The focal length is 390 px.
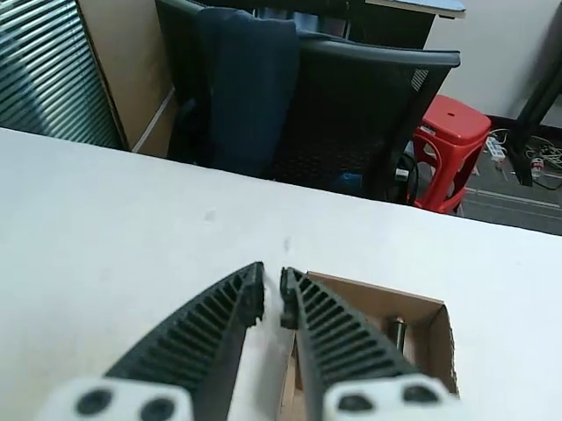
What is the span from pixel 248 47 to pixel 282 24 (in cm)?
5.4

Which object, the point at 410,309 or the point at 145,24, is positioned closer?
the point at 410,309

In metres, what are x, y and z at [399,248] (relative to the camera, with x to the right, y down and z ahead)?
(0.145, 0.050, 0.524)

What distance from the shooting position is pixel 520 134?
2108mm

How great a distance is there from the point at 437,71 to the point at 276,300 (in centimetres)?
47.5

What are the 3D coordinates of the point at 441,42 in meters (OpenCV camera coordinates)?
(0.770, -0.854, 2.015)

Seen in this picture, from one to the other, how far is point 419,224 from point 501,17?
1847mm

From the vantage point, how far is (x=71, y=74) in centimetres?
108.9

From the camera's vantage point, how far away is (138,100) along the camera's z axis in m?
1.46

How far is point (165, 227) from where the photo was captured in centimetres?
50.2

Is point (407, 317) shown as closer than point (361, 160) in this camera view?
Yes

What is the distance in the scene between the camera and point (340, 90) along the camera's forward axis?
0.68 meters

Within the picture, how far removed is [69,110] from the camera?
111.1cm

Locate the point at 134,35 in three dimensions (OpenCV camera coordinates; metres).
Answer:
(-0.525, -0.598, 1.354)

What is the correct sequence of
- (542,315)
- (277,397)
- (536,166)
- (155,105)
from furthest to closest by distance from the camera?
(536,166)
(155,105)
(542,315)
(277,397)

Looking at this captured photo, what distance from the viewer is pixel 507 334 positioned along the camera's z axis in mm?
454

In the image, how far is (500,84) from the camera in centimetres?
213.5

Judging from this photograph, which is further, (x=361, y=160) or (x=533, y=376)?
(x=361, y=160)

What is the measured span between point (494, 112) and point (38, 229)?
236.7 cm

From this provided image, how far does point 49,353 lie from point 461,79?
226.8 cm

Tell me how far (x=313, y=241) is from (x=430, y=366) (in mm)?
196

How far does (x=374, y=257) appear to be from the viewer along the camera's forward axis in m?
0.51

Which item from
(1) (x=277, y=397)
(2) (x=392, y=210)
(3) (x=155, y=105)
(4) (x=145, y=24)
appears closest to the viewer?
(1) (x=277, y=397)
